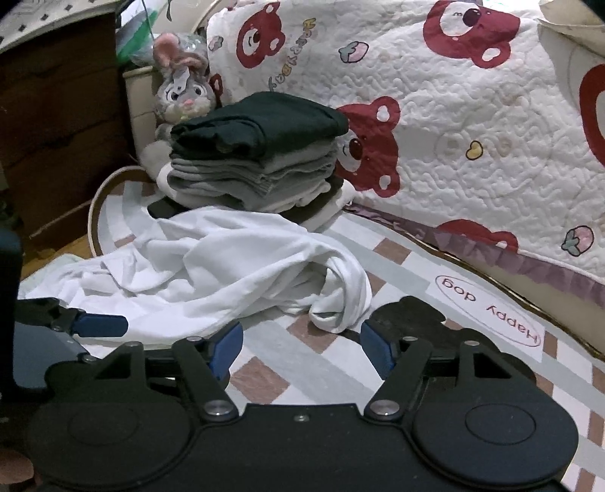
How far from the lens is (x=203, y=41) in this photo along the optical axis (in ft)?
2.558

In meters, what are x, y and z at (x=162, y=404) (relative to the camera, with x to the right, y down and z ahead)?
(-0.032, 0.034, 0.052)

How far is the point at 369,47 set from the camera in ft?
1.594

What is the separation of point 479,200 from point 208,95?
2.860 feet

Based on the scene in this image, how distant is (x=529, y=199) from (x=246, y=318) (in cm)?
56.2

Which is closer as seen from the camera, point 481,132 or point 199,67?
point 481,132

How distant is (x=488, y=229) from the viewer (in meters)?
0.484

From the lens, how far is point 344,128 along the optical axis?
0.484m

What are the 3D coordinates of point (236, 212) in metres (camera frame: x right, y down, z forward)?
(-0.101, -0.075, 0.435)

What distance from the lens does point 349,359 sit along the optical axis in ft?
1.202

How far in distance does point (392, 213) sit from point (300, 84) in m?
0.429

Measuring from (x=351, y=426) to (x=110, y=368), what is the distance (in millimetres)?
74

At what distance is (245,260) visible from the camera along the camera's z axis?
0.399 m

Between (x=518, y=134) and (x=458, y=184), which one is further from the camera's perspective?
(x=458, y=184)

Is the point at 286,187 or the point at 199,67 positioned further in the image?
the point at 199,67

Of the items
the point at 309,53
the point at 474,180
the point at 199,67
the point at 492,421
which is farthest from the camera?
the point at 199,67

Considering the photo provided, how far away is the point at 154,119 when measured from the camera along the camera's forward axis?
814 millimetres

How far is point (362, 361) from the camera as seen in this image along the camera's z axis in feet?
1.194

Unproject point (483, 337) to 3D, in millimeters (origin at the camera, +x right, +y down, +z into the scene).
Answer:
(317, 135, 392)

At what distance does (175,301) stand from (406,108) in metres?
0.583

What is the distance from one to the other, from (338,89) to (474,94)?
0.329 metres

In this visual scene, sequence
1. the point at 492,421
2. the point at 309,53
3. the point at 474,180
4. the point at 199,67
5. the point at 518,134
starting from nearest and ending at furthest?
the point at 492,421 → the point at 518,134 → the point at 474,180 → the point at 309,53 → the point at 199,67

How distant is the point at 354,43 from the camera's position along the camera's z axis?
0.505 metres
